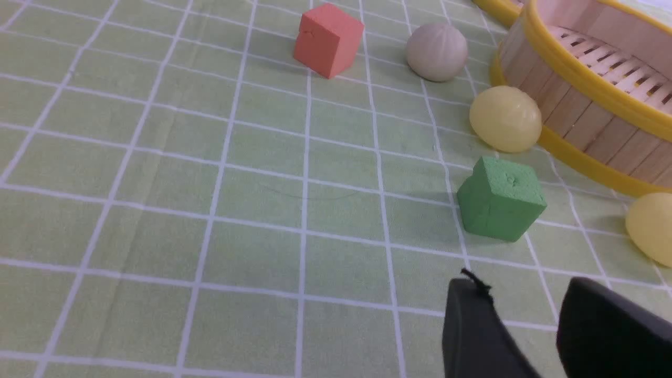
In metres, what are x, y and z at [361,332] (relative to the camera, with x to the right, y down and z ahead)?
(0.011, 0.064, 0.223)

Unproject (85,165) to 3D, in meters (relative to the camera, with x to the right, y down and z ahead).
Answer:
(-0.128, -0.015, 0.242)

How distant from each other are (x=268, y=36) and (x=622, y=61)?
35.6cm

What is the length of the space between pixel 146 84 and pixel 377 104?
6.22 inches

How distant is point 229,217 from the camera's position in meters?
0.245

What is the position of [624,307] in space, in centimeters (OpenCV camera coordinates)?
(6.0, 2.4, 10.0)

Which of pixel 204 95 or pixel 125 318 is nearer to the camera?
pixel 125 318

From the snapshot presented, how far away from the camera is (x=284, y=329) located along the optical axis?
0.213 meters

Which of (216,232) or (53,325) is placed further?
(216,232)

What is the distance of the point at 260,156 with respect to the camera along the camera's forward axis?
281 mm

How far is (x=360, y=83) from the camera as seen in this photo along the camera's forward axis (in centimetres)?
36.2

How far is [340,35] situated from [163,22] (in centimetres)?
12.9

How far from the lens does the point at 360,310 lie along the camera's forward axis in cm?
23.0

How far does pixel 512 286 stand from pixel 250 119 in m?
0.186

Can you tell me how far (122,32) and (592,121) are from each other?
13.20 inches

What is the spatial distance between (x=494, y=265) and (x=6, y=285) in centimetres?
23.9

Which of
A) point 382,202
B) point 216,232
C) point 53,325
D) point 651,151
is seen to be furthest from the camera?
point 651,151

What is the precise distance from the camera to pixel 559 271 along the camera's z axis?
286mm

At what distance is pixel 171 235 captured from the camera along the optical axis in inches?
8.99

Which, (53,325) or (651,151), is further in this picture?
(651,151)

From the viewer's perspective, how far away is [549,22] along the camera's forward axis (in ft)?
1.528

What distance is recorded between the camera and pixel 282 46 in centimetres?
36.5

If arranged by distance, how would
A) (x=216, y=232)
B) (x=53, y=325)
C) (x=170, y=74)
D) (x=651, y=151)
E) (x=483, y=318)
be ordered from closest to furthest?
(x=483, y=318) < (x=53, y=325) < (x=216, y=232) < (x=170, y=74) < (x=651, y=151)
